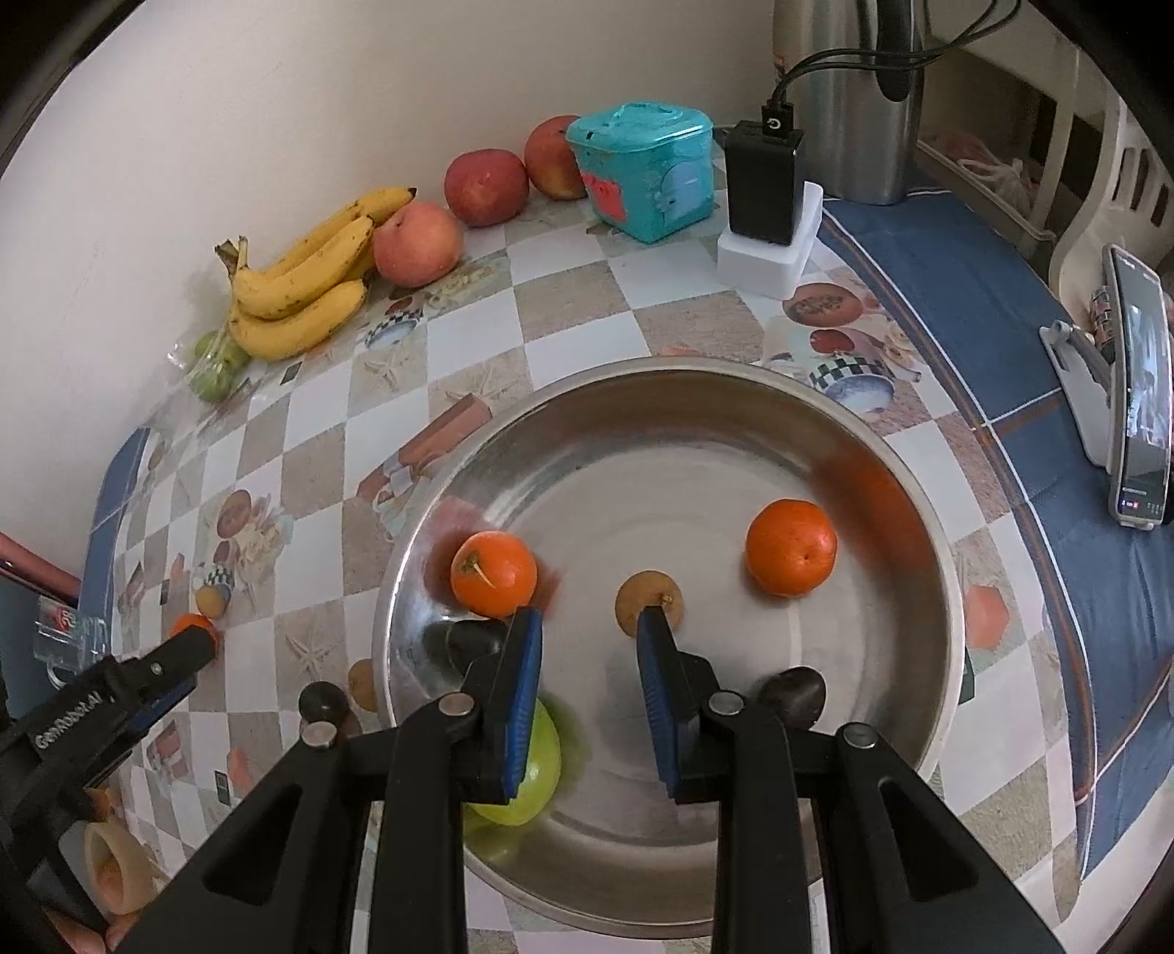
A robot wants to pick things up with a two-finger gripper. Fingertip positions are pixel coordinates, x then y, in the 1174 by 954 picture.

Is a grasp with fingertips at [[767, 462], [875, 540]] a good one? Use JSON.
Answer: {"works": false, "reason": "slips"}

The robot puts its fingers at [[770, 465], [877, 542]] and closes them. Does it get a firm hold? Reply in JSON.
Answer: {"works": false, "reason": "slips"}

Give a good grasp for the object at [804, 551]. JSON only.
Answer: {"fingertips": [[727, 516], [841, 598]]}

